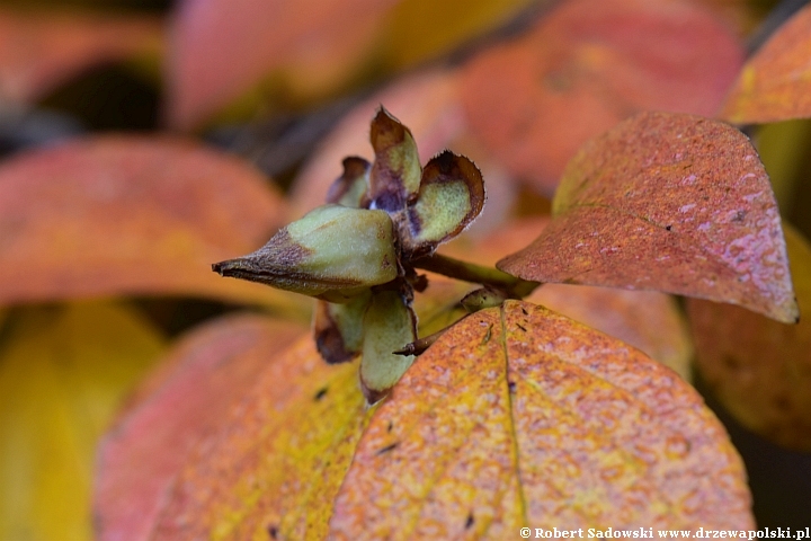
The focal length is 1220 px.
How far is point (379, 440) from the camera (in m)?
0.115
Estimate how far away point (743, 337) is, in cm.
17.0
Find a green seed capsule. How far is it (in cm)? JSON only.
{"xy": [324, 255], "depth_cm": 12.2}
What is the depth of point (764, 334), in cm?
16.5
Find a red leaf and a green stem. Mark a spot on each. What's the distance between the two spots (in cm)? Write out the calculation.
Red leaf: pixel (667, 216), depth ≈ 11.8 cm
Green stem: pixel (477, 274), depth ≈ 13.6 cm
Gap in the image plane ≈ 1.8 cm
Depth gap = 13.6 - 11.8 = 1.8 cm
Total distance = sqrt(gap in the image plane^2 + depth gap^2) = sqrt(1.8^2 + 1.8^2) = 2.5 cm
